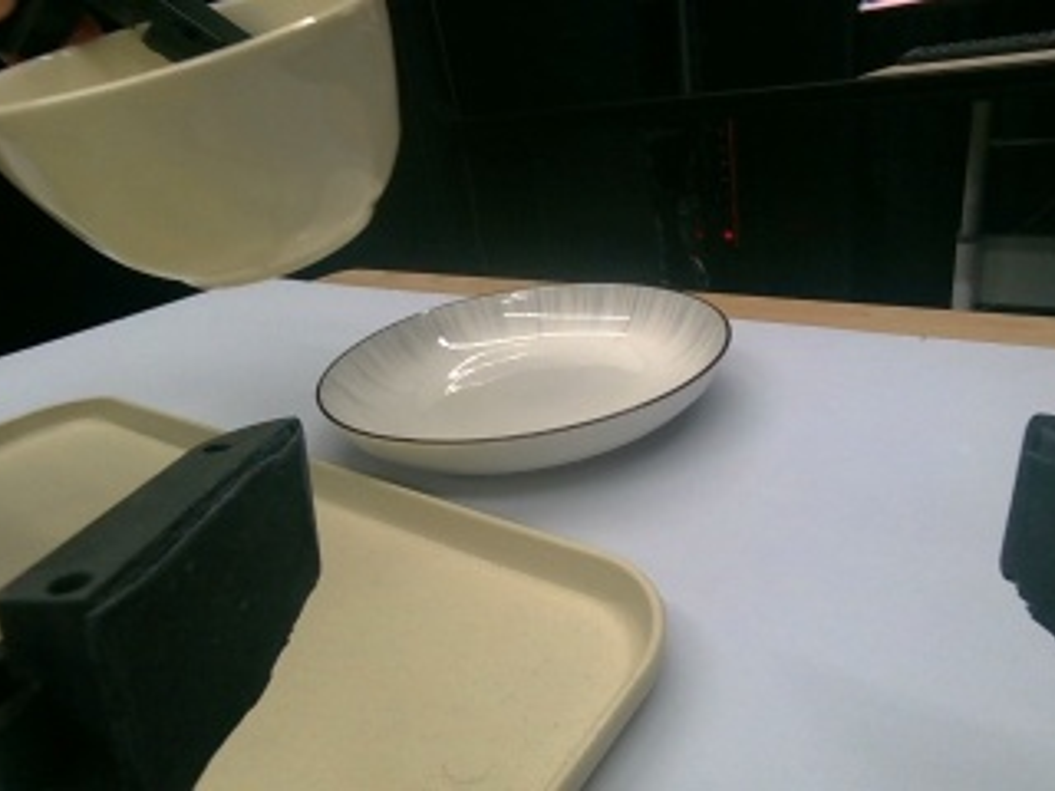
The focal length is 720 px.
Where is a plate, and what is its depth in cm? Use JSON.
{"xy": [532, 377], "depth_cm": 35.4}
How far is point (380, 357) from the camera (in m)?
0.351
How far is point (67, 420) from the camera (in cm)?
37.7
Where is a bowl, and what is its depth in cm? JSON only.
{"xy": [196, 136], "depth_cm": 18.0}
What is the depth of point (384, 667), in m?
0.190
